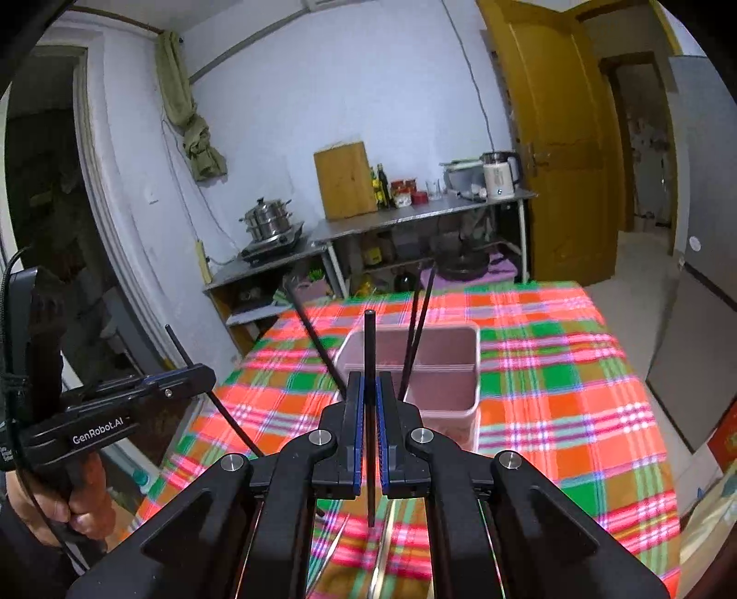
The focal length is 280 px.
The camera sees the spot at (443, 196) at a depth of 1536 millimetres.
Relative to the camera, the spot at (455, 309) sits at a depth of 561 millimetres.
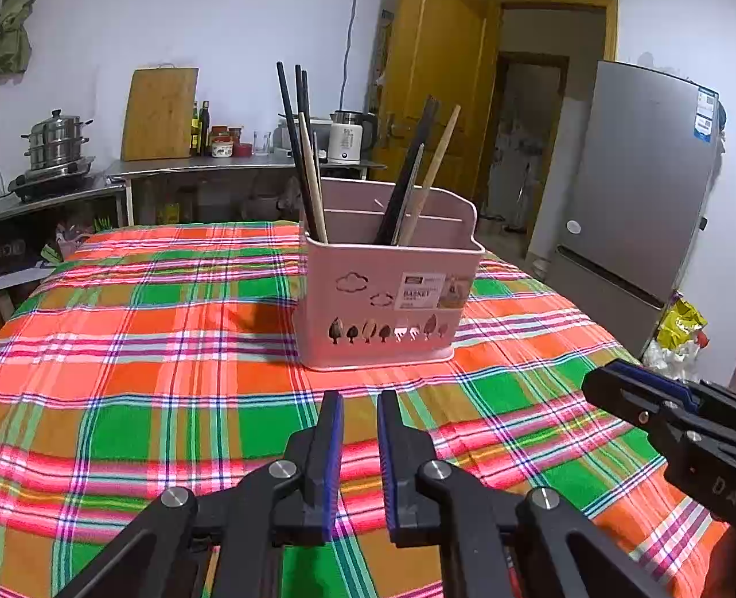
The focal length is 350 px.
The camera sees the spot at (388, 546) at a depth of 158 millimetres.
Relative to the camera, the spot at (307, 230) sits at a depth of 258 millimetres.
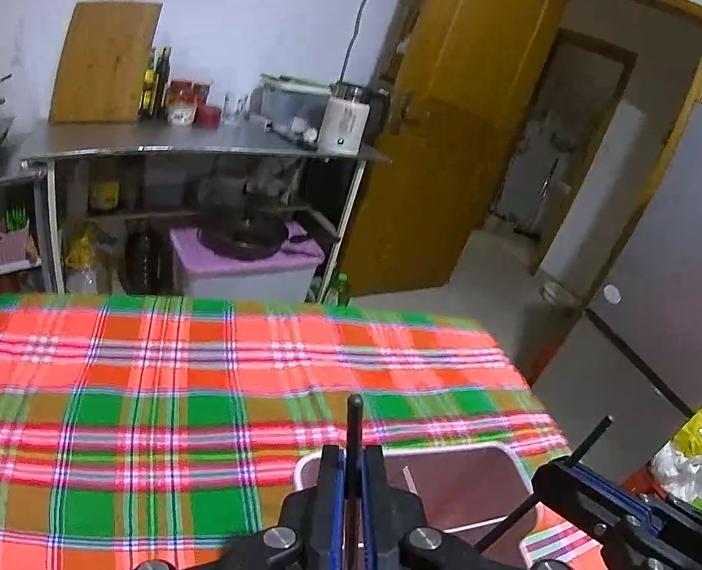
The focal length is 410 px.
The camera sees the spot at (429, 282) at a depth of 2236 millimetres.
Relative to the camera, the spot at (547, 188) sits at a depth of 3634 millimetres.
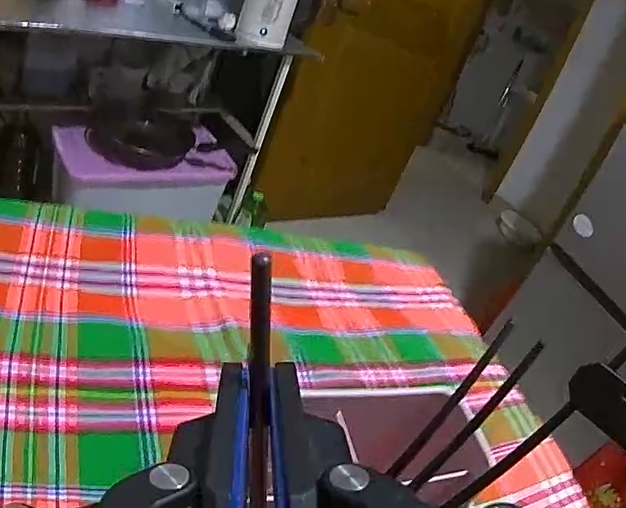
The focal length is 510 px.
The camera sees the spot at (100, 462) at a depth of 290 millimetres.
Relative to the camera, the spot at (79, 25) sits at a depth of 967 millimetres.
